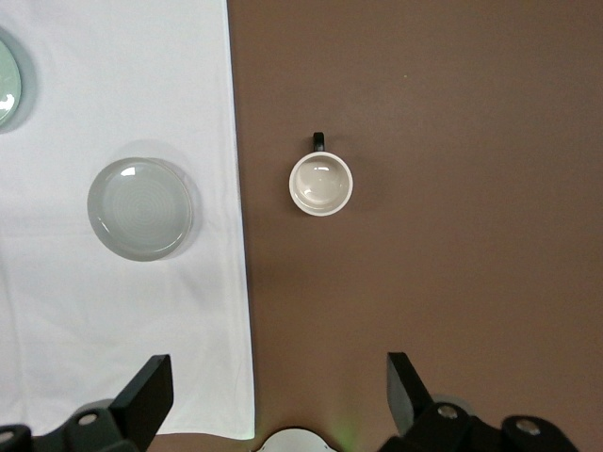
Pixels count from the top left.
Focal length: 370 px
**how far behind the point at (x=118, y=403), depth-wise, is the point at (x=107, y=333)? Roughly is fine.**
0.58 metres

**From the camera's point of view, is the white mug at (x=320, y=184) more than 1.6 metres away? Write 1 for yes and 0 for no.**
0

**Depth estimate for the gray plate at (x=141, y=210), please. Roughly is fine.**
0.65 metres

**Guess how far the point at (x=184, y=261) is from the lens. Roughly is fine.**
0.66 metres

